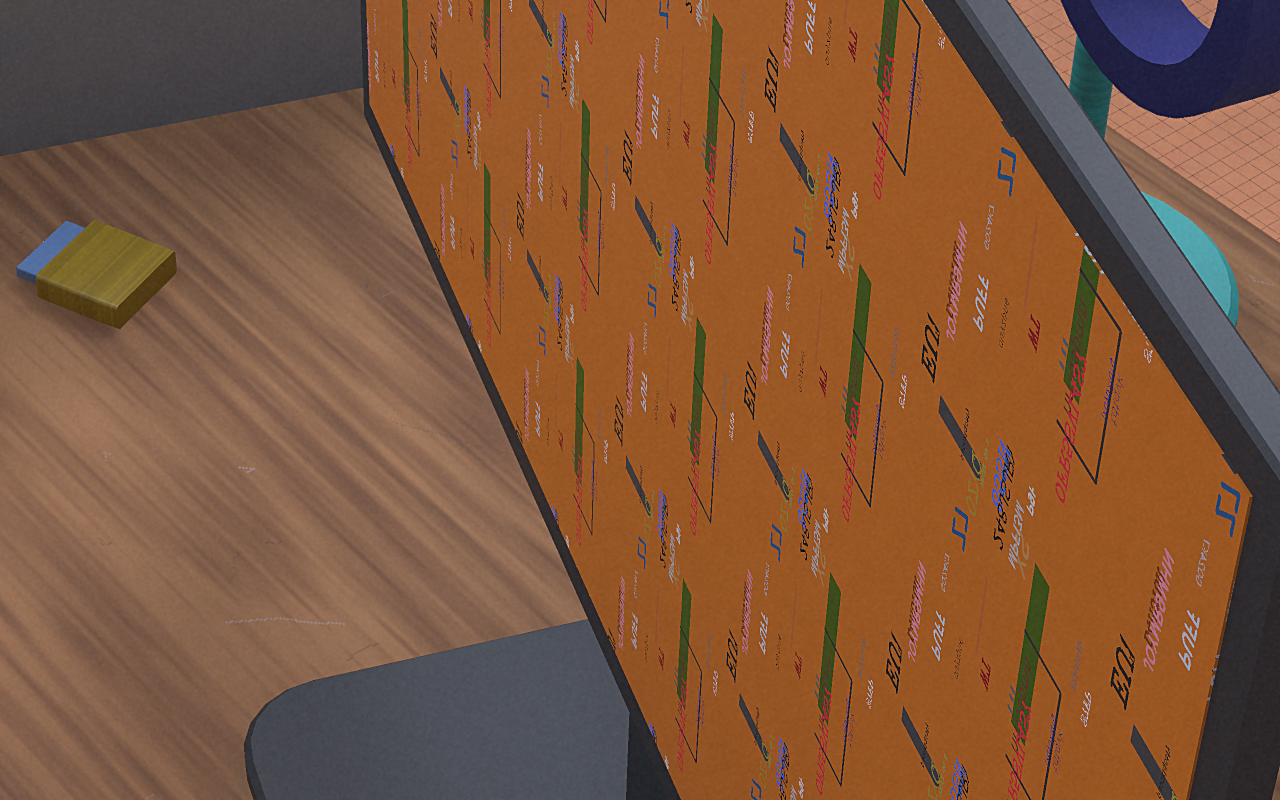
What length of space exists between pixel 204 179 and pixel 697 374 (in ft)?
1.470

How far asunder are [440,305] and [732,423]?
399mm

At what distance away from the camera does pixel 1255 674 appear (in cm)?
47.3

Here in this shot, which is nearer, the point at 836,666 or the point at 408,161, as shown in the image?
the point at 836,666

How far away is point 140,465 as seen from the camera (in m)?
1.025

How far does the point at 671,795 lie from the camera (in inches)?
31.90

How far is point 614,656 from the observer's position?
2.749 ft

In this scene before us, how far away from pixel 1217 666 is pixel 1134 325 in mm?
50

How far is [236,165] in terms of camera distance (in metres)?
1.133

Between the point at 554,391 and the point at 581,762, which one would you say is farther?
the point at 581,762

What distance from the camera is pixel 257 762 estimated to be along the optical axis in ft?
3.039

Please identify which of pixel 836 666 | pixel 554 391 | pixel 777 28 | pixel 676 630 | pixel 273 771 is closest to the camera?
pixel 777 28

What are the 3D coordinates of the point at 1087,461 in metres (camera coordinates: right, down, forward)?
(0.068, 0.009, 0.515)

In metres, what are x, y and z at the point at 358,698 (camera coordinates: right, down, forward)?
(-0.079, 0.083, 0.945)

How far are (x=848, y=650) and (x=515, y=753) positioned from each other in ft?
0.968

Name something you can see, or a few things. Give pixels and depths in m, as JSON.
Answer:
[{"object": "plug", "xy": [98, 271], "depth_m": 1.076}]

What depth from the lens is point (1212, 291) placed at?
107.8 cm

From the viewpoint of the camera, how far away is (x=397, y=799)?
918 millimetres
